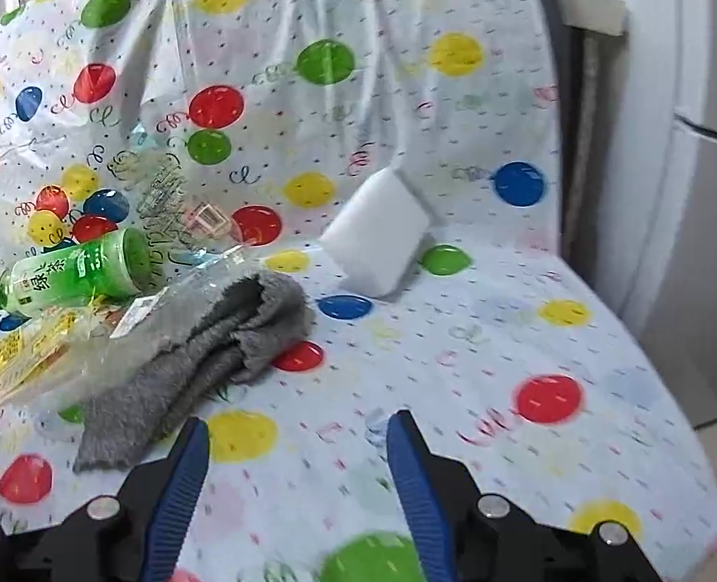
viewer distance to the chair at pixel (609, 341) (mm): 289
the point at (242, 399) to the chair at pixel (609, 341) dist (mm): 274
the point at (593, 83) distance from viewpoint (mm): 447
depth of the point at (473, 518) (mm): 73
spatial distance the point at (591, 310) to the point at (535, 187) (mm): 134
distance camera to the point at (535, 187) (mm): 388
